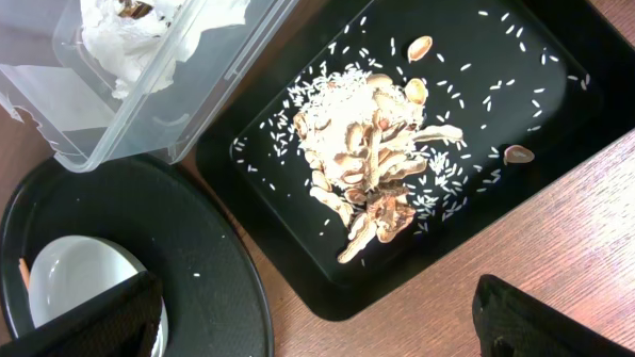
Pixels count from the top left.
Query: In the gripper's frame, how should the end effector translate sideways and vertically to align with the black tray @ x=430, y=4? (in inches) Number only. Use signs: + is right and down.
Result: [3.3, -2.9]
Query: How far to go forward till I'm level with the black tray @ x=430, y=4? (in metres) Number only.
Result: 0.207
